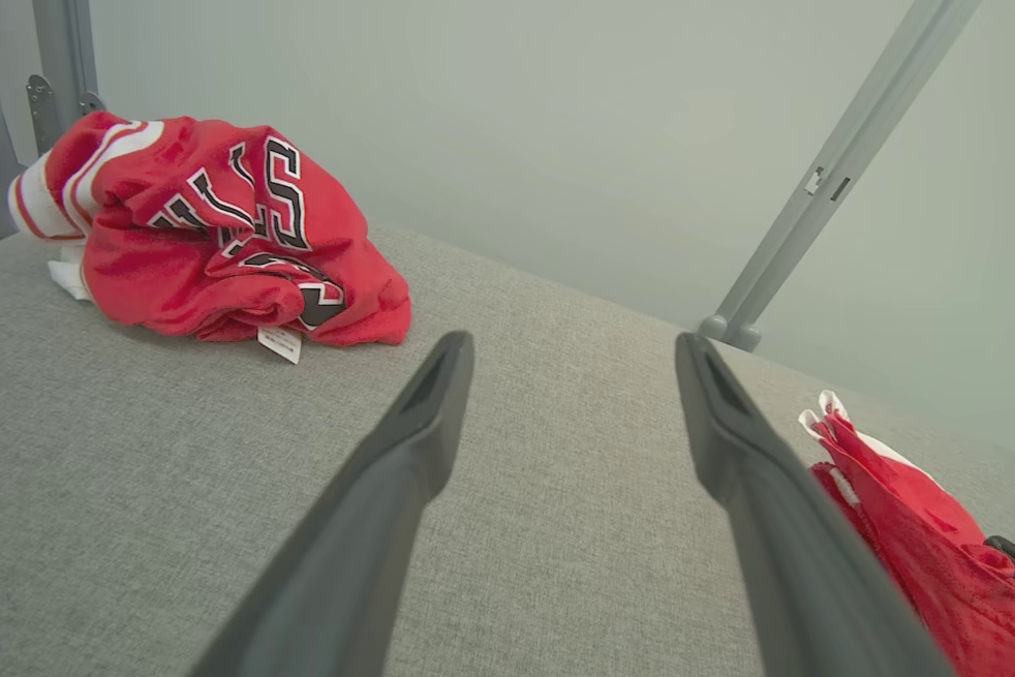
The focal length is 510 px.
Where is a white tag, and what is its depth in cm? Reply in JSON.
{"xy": [275, 338], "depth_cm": 25.9}
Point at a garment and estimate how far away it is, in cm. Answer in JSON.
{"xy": [215, 221], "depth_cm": 24.1}
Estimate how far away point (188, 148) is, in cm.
25.3
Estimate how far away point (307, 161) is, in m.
0.28
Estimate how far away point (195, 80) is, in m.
0.61
